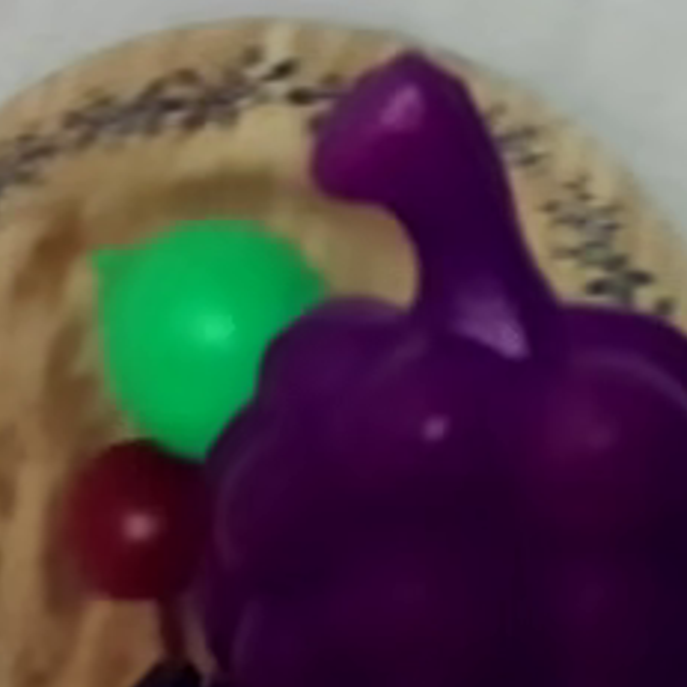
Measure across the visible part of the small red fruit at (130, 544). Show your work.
Physical span: about 4.5 cm
Edge pixels: (130, 444), (130, 599)
Span in the image = 599 - 444 = 155 px
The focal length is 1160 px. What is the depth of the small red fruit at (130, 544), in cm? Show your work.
Distance = focal length * physical span / span in the image = 1160 * 4.5 / 155 = 33.7 cm
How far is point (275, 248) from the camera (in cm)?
31.3
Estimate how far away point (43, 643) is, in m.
0.369
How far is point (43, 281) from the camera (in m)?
0.369
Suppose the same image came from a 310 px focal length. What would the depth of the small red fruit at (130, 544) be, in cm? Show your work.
Distance = focal length * physical span / span in the image = 310 * 4.5 / 155 = 9.0 cm
